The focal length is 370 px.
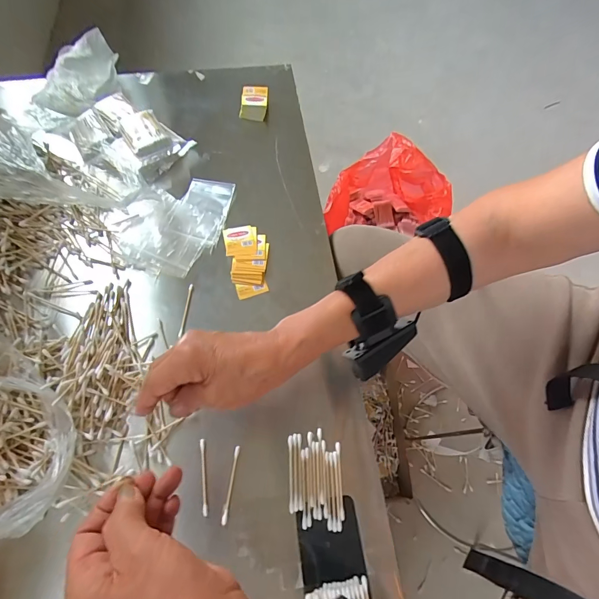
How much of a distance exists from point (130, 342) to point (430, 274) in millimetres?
342

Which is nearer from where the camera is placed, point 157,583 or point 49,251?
point 157,583

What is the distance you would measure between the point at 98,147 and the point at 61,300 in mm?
220

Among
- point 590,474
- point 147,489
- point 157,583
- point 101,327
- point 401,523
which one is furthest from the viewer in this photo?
point 401,523

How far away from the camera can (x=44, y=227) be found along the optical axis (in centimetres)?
49.0

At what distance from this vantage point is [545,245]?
27.4cm

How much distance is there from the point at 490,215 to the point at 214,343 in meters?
0.242

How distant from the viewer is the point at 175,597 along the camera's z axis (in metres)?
0.207

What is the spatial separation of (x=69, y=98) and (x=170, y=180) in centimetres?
21.9

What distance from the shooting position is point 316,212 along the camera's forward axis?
52.8 cm

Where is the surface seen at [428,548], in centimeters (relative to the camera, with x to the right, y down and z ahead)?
(26.7, 51.5, 76.4)

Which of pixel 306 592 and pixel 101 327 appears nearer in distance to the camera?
pixel 306 592

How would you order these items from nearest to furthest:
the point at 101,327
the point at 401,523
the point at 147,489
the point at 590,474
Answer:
the point at 147,489
the point at 590,474
the point at 101,327
the point at 401,523

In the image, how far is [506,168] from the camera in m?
1.377

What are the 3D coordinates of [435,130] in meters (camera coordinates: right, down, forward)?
(0.471, -0.589, 1.286)

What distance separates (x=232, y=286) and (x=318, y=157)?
0.815 meters

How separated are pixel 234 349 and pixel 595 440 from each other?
0.320m

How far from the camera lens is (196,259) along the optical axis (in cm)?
48.9

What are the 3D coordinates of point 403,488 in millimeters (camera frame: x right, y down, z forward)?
(222, 404, 788)

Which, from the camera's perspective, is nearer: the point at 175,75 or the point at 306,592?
the point at 306,592

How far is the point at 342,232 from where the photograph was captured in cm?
51.2

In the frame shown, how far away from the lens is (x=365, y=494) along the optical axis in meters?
0.381

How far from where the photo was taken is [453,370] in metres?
0.441
